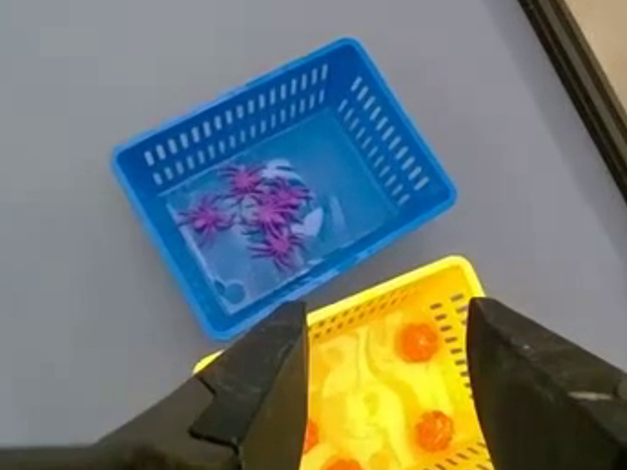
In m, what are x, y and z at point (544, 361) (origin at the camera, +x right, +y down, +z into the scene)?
(0.031, 0.017, 0.078)

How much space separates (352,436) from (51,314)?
0.18 m

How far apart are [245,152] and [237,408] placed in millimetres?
308

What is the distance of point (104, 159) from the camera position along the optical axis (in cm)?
35.5

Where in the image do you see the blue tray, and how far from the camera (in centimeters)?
(277, 184), 36.3 centimeters

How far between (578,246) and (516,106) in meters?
0.10

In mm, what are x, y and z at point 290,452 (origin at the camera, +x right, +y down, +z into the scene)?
(-3, 32, 86)

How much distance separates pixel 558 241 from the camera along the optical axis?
0.38 metres

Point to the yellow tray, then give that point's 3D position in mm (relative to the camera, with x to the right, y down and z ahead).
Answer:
[385,421], at (41, 106, 335)

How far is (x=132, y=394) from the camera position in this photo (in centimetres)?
32.5

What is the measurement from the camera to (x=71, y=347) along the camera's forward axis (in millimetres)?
327

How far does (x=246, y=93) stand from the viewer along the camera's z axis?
0.32 m

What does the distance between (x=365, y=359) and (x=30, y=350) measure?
186 millimetres

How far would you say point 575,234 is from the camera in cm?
38.4

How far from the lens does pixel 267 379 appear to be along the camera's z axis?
74 mm

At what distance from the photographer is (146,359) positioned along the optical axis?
0.33 m

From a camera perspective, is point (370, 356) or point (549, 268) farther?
point (549, 268)

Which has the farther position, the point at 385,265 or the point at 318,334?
the point at 385,265

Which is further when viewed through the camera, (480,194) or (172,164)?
(480,194)
